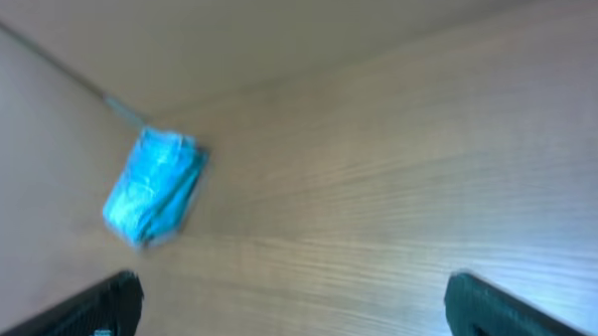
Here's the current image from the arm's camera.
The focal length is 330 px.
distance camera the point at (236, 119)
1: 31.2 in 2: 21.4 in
1

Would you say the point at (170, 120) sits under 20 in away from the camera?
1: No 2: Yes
1

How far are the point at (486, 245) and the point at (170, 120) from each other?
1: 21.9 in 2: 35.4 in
2

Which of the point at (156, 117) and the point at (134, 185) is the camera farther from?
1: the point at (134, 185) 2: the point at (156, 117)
2

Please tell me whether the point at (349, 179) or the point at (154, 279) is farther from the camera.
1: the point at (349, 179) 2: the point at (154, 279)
2

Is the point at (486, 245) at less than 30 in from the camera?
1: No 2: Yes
2

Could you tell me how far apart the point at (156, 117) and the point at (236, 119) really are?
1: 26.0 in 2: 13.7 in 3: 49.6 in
2

